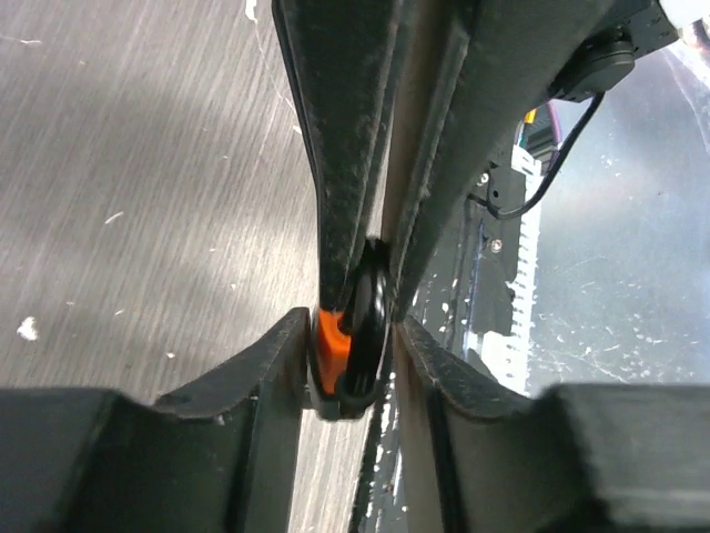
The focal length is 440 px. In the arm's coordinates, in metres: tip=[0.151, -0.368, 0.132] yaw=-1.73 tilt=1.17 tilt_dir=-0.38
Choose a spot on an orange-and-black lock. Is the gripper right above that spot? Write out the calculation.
Orange-and-black lock: pixel (351, 338)
Going straight down, the gripper lands at: (255, 338)
Error right in the picture ≈ -0.027 m, ignoring height (the point only appears right of the landing spot because of the viewpoint)
Error up in the picture ≈ -0.011 m
Picture right, in the arm's axes = (cos(yaw), sin(yaw)) = (cos(-1.73), sin(-1.73)) = (-0.159, -0.987)
Picture up, in the arm's axes = (-sin(yaw), cos(yaw)) = (0.987, -0.159)
Move = error right * picture right + error up * picture up = -0.027 * (-0.159, -0.987) + (-0.011) * (0.987, -0.159) = (-0.007, 0.028) m
New position = tip + move = (0.151, -0.368) + (-0.007, 0.028) = (0.144, -0.340) m
Length of the move = sqrt((-0.007)^2 + 0.028^2) = 0.029 m
Lined up (within 0.02 m)? 0.029 >= 0.02, so no
